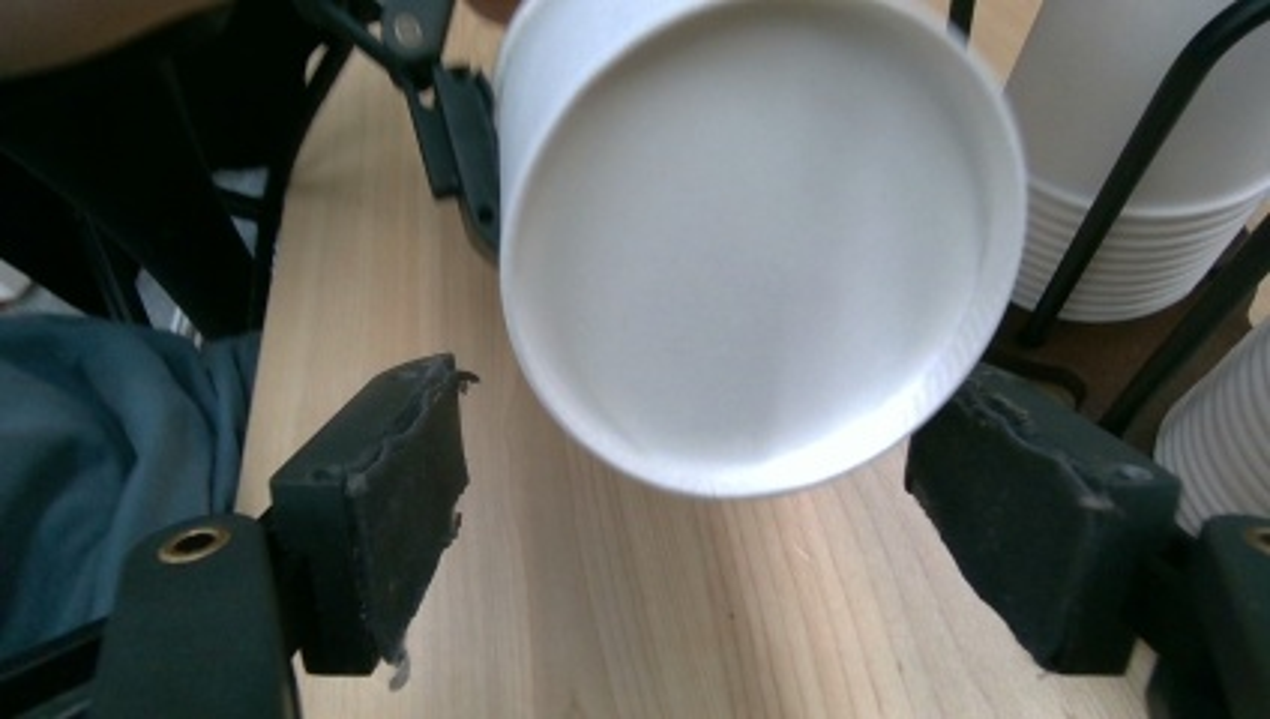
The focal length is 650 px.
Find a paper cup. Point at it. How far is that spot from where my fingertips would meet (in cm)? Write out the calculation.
Where the fingertips would meet: pixel (685, 397), depth ≈ 11.2 cm
Paper cup: pixel (765, 199), depth ≈ 8.0 cm
Ahead = object depth - fingertip depth = 8.0 - 11.2 = -3.2 cm
Right of the fingertips ≈ 0.7 cm
Down from the fingertips ≈ -2.6 cm
Total distance = √(ahead² + right² + down²) = √((-3.2)² + 0.7² + (-2.6)²) = 4.2 cm
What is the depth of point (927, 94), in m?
0.061
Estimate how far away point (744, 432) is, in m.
0.093
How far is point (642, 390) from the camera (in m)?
0.090
